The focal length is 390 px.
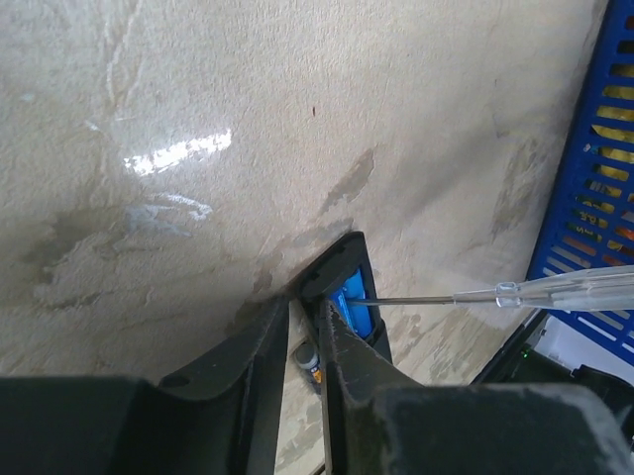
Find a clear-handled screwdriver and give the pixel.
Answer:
(555, 290)

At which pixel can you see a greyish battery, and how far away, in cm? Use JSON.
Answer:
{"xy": [309, 360], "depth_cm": 16.9}

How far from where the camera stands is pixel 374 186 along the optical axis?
164mm

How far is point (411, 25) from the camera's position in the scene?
0.14 m

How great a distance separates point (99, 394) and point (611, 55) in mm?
357

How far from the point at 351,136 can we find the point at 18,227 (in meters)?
0.10

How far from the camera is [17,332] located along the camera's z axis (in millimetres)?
90

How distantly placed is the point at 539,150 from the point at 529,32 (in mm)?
109

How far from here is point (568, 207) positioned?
1.126 feet

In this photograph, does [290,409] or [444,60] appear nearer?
[444,60]

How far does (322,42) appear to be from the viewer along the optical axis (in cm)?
11.7

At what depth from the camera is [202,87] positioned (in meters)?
0.10

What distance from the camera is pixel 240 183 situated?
0.12 metres

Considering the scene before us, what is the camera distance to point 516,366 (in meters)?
0.50

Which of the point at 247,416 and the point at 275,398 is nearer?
the point at 247,416

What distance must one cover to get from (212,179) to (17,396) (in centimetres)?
8.3

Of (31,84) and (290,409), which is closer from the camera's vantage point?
(31,84)

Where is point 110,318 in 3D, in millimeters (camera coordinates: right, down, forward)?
(-58, 21, 105)

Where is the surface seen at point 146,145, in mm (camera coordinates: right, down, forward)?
(-43, -23, 93)
